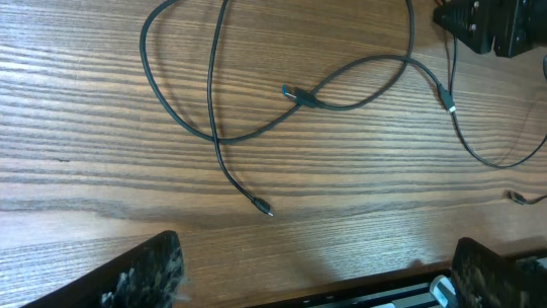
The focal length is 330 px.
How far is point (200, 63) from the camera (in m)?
0.288
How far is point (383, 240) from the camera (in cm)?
38.3
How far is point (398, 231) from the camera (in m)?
0.391
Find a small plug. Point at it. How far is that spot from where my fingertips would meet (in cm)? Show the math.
Where the fingertips would meet: pixel (318, 251), depth: about 9.5 cm
Small plug: pixel (302, 97), depth: about 32.8 cm
Ahead = object depth - fingertip depth = 32.8 - 9.5 = 23.3 cm
Right of the fingertips: about -1.8 cm
Down from the fingertips: about -7.1 cm
Distance = sqrt(ahead^2 + right^2 + down^2) = sqrt(23.3^2 + (-1.8)^2 + (-7.1)^2) = 24.4 cm
